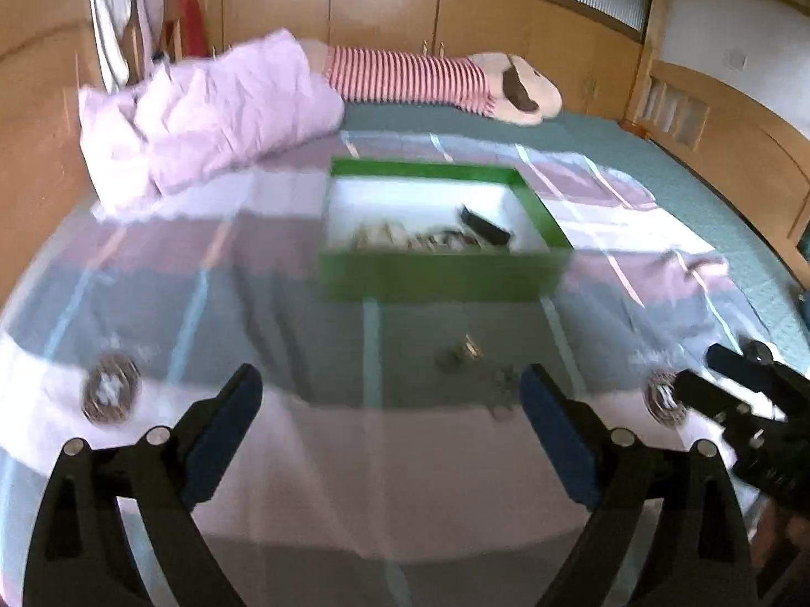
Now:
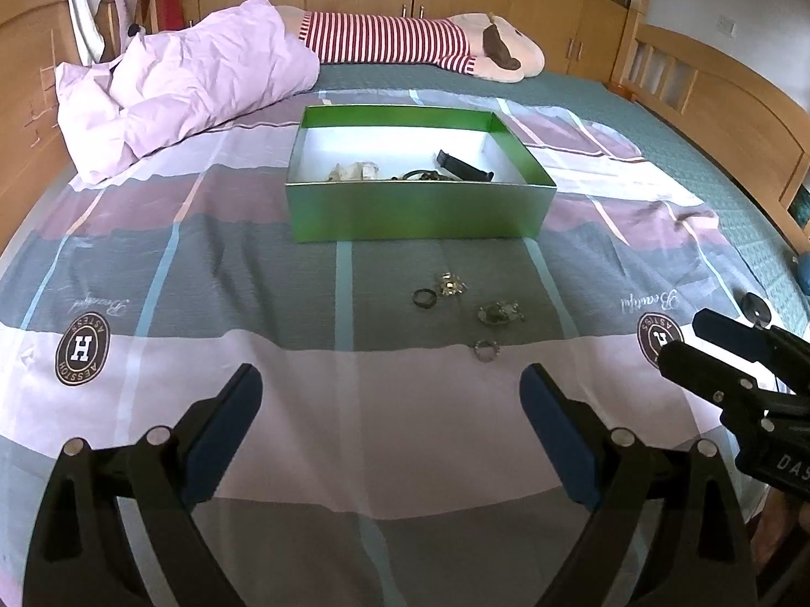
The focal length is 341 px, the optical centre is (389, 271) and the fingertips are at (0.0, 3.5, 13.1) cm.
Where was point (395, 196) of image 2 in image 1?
[422, 261]
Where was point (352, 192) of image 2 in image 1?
[381, 255]
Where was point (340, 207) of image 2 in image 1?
[368, 268]
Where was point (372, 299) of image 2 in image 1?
[398, 361]
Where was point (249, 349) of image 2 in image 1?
[279, 403]
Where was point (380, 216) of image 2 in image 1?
[406, 278]
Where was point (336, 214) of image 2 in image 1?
[364, 274]
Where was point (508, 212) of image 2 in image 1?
[527, 275]
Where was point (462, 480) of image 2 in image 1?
[478, 526]
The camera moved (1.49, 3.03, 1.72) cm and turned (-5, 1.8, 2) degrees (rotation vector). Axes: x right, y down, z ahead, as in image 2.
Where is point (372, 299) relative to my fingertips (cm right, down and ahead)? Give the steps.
In image 1: (398, 361)
Lens distortion: small
With the camera's turn undone = (398, 361) rotated by (5, -1.8, -2) degrees = (390, 330)
Shift in y = 330 - 299 = 31 px
Pixels from centre = 330 - 271 = 59 px
Depth = (focal length × move down - pixels from centre × move ahead) / shift = (341 × 3.03 - 59 × 1.72) / 31 = (1033.23 - 101.48) / 31 = 931.75 / 31 = 30.1 cm
Right of the camera = (x - centre x) × depth / focal length = (372 - 389) × 30.1 / 341 = -1.5 cm
Down from the camera = (y - centre y) × depth / focal length = (299 - 271) × 30.1 / 341 = 2.5 cm
From the fingertips = (right, down, depth) - fingertips = (-1.5, 2.5, 30.1) - (0.0, 3.5, 13.1) = (-1.5, -1.0, 17.0) cm
Would closing now pinch that exact spot? no
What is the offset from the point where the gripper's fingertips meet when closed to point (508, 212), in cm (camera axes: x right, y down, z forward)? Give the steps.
In image 1: (527, 275)
Lens distortion: too large to triangulate
Depth by eye ≈ 33.5 cm
Right of the camera ≈ 12.3 cm
Down from the camera ≈ -6.2 cm
From the fingertips = (right, down, depth) - fingertips = (12.3, -6.2, 33.5) - (0.0, 3.5, 13.1) = (12.3, -9.7, 20.4) cm
Would closing now pinch that exact spot? no
